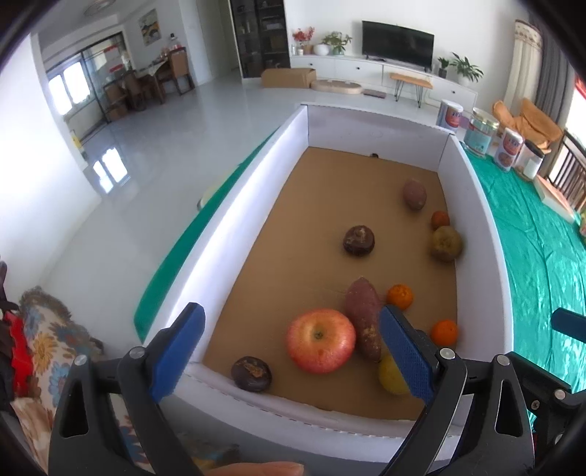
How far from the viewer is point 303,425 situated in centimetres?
10.8

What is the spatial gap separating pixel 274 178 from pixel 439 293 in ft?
0.939

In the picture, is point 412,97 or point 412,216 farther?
point 412,97

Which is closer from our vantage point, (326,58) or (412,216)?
(412,216)

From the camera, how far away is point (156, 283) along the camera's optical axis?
0.289m

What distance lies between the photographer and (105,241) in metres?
1.182

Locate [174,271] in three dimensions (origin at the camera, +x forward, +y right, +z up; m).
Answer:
(0.300, -0.169, -0.042)

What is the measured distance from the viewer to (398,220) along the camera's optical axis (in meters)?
0.323

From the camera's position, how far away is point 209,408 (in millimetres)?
115

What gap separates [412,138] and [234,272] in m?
0.399

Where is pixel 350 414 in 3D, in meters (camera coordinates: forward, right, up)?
(0.180, 0.063, -0.179)

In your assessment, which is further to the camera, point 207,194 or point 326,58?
point 326,58

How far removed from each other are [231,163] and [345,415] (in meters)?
1.566

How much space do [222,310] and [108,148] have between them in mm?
3417

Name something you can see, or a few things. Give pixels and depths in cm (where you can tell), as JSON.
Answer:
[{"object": "white-walled box", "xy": [253, 176], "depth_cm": 25.9}, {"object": "sweet potato", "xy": [363, 322], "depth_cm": 21.0}, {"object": "dark round fruit", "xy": [252, 372], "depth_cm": 19.5}, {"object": "red apple", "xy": [321, 345], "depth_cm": 18.1}, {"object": "patterned rug", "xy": [44, 341]}, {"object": "yellow pear", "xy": [391, 377], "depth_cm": 16.9}]

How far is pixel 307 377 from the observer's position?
209mm

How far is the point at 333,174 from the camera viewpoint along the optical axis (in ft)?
1.296

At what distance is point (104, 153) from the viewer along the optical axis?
210.7 cm
